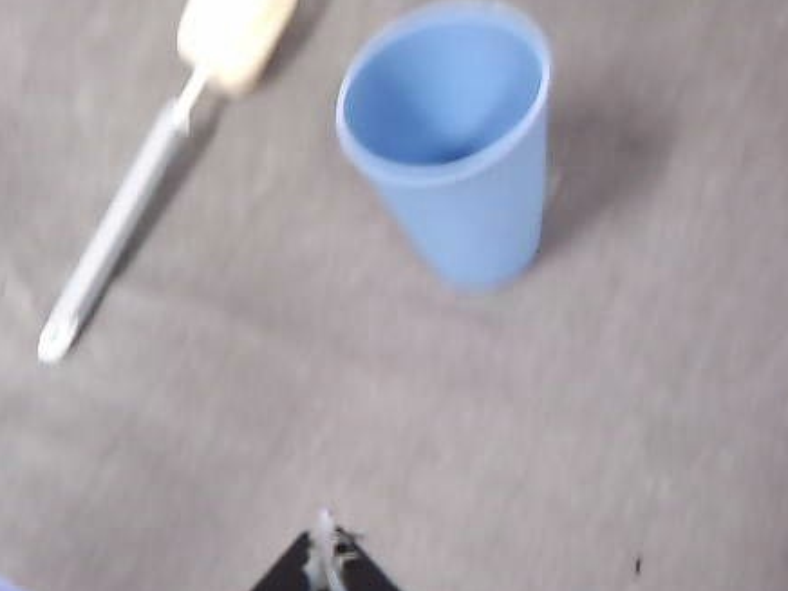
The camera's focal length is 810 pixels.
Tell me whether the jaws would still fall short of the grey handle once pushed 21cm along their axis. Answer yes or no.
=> Yes
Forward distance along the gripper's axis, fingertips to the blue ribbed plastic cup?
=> Approximately 27.6cm
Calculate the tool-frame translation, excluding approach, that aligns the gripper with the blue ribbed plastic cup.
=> Right 5.4cm; up 5.8cm
